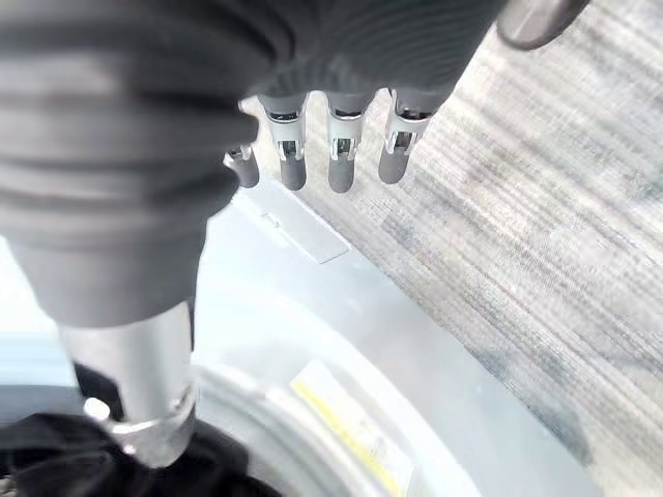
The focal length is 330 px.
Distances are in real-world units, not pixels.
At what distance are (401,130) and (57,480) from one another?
18.2 centimetres

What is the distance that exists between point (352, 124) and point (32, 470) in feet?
0.581

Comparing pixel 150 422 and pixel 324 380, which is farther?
pixel 324 380

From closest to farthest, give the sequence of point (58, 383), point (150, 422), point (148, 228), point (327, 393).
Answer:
point (148, 228), point (150, 422), point (58, 383), point (327, 393)

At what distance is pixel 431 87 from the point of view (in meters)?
0.098

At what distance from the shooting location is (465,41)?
80 millimetres

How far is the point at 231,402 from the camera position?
147 millimetres

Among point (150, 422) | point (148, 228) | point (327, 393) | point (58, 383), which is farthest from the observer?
point (327, 393)

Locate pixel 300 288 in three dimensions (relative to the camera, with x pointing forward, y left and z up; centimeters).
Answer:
(20.6, 0.9, -1.6)

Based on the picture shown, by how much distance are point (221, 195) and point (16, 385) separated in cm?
10.7

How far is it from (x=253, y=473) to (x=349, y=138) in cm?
16.0

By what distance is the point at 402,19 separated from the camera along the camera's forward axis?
0.226 ft

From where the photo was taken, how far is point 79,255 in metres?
0.052

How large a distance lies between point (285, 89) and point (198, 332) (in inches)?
4.50

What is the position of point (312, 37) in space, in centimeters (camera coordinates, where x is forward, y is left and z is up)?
(6.7, 0.0, 4.6)

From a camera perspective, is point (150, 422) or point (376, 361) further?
point (376, 361)

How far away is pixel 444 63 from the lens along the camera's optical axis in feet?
0.284

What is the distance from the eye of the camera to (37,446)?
10.6cm

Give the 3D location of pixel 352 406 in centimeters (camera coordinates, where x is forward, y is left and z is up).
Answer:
(16.5, -1.9, -7.2)

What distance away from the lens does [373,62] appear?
0.264 feet

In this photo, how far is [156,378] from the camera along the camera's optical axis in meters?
0.069

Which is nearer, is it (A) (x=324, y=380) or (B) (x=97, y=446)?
(B) (x=97, y=446)

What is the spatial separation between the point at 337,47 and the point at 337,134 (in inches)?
3.41
